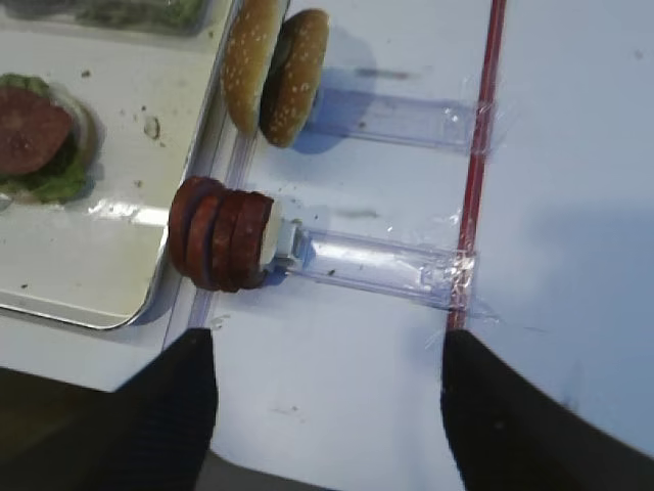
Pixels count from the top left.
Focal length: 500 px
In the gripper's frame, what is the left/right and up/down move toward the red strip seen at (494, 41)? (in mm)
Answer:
To center the red strip seen at (494, 41) on the tool axis, the gripper moves 122 mm to the right and 67 mm up.
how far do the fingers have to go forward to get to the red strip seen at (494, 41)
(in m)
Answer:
Close to 0.293 m.
